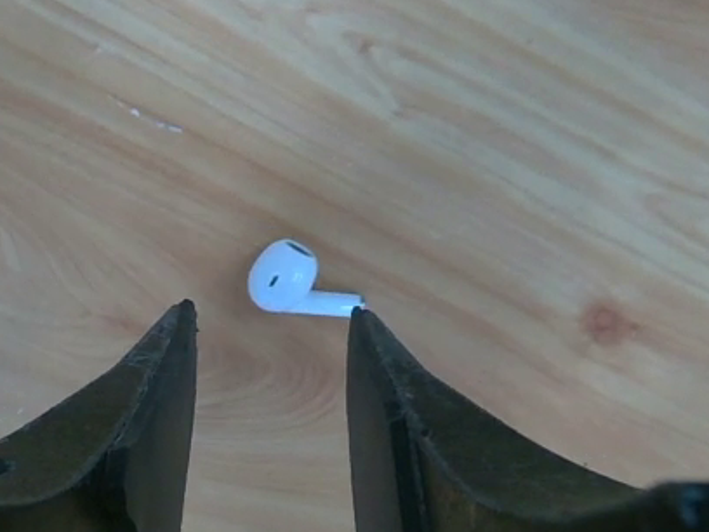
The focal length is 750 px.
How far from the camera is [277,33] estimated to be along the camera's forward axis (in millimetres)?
170

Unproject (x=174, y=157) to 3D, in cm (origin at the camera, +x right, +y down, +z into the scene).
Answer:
(-4.4, -2.6, 17.8)

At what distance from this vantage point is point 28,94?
16.7 cm

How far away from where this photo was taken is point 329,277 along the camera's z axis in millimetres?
196

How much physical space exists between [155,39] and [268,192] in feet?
0.149

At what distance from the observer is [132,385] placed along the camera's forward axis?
9.7 centimetres

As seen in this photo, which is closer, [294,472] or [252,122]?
[252,122]

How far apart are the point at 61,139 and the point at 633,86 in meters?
0.138

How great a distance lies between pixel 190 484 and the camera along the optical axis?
0.217 metres

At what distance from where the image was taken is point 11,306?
18.8 cm

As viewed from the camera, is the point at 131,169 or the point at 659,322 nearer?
the point at 131,169

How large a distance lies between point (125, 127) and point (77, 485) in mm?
127

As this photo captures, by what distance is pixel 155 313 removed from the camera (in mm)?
194

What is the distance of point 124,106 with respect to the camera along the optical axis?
171 mm

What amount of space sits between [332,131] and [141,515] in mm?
121

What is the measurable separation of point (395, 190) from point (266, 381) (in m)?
0.063

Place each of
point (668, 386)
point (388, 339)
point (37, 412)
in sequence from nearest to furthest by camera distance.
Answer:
point (388, 339) < point (37, 412) < point (668, 386)

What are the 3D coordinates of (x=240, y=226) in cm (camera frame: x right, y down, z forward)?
(-2.9, -1.0, 18.7)

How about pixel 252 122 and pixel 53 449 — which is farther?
pixel 252 122

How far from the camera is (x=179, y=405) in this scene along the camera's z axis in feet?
0.342

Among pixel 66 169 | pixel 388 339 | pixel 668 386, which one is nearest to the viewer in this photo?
pixel 388 339

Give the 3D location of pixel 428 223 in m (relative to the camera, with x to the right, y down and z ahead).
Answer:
(0.018, -0.011, 0.194)

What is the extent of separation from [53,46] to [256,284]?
0.075 meters
